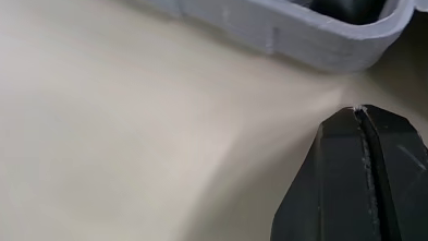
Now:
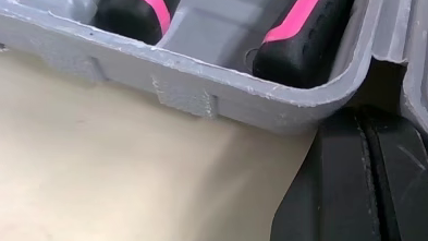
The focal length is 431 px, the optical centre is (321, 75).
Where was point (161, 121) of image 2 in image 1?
[226, 53]
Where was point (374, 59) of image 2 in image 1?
[416, 10]
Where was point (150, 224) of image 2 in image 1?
[212, 133]
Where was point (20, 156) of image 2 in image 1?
[108, 69]
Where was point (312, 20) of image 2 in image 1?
out of view
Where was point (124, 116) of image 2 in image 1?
[195, 45]
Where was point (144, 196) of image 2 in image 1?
[208, 111]
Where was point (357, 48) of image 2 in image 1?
out of view
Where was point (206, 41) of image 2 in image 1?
out of view
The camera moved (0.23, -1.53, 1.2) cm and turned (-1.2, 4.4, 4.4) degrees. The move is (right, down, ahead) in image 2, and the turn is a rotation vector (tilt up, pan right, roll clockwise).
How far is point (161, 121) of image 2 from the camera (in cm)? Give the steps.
In image 1: (226, 53)
Lens distortion: small
With the camera's turn undone = (226, 53) rotated by (1.2, -4.4, -4.4) degrees = (189, 52)
Shift in y = 52 - 121 = -69 px
Pixels from centre = 52 - 75 = -23 px
Depth = (focal length × move down - pixels from centre × move ahead) / shift = (431 × (-1.53) - (-23) × 1.2) / (-69) = (-659.43 - (-27.6)) / (-69) = -631.83 / (-69) = 9.2 cm
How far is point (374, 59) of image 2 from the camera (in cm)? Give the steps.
In image 1: (416, 10)
Lens distortion: small
With the camera's turn undone = (416, 10) rotated by (1.2, -4.4, -4.4) degrees = (377, -4)
Shift in y = -4 - 59 = -63 px
Pixels from centre = -4 - 75 = -79 px
Depth = (focal length × move down - pixels from centre × move ahead) / shift = (431 × (-1.53) - (-79) × 1.2) / (-63) = (-659.43 - (-94.8)) / (-63) = -564.63 / (-63) = 9.0 cm
